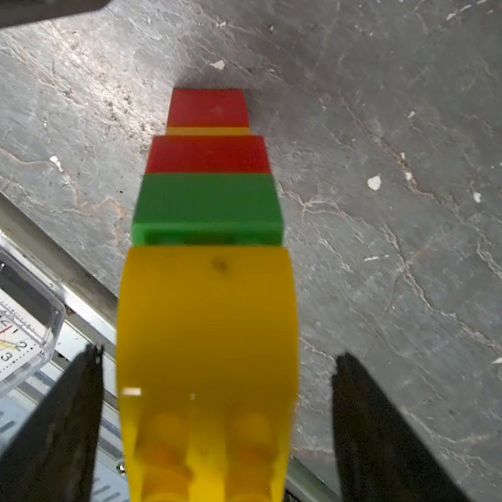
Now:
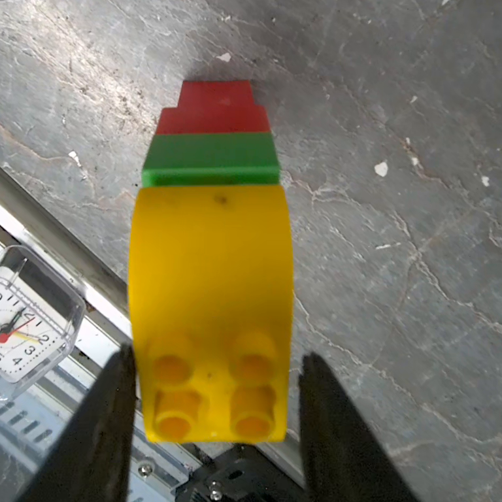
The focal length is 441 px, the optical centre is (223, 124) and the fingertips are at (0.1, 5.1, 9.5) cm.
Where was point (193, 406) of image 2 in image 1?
[185, 485]
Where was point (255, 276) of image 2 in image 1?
[256, 353]
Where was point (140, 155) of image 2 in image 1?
[127, 165]
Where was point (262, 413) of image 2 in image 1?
[258, 494]
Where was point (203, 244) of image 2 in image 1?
[200, 316]
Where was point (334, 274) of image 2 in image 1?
[321, 284]
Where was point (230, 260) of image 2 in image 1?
[228, 334]
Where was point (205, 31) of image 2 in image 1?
[199, 37]
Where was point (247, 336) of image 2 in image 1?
[245, 419]
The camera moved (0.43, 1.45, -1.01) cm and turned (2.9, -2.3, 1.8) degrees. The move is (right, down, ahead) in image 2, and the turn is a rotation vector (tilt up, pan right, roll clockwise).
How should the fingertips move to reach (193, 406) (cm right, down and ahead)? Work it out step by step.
Match in image 1: (185, 485)
Lens distortion: small
Corrected for the turn = (185, 485) rotated by (-2.9, 2.3, -1.8) degrees = (214, 524)
Shift in y = 524 − 406 = 118 px
Pixels from centre = 524 − 124 = 400 px
Depth = (focal length × move down − pixels from centre × move ahead) ÷ shift = (441 × 1.45 − 400 × (-1.01)) ÷ 118 = (639.45 − (-404)) ÷ 118 = 1043.45 ÷ 118 = 8.8 cm
Right of the camera ≈ -0.6 cm
Down from the camera ≈ 5.3 cm
Offset = (right, down, depth) − fingertips = (-0.6, 5.3, 8.8) − (0.1, 5.1, 9.5) = (-0.7, 0.2, -0.7) cm
Would closing now pinch that exact spot? yes
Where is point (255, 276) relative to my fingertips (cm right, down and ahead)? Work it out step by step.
Match in image 1: (256, 353)
Lens distortion: small
Corrected for the turn = (256, 353) rotated by (-2.9, 2.3, -1.8) degrees = (283, 382)
Shift in y = 382 − 276 = 106 px
Pixels from centre = 382 − 124 = 258 px
Depth = (focal length × move down − pixels from centre × move ahead) ÷ shift = (441 × 1.45 − 258 × (-1.01)) ÷ 106 = (639.45 − (-260.58)) ÷ 106 = 900.03 ÷ 106 = 8.5 cm
Right of the camera ≈ 0.6 cm
Down from the camera ≈ 2.7 cm
Offset = (right, down, depth) − fingertips = (0.6, 2.7, 8.5) − (0.1, 5.1, 9.5) = (0.5, -2.4, -1.0) cm
Would closing now pinch that exact spot? no
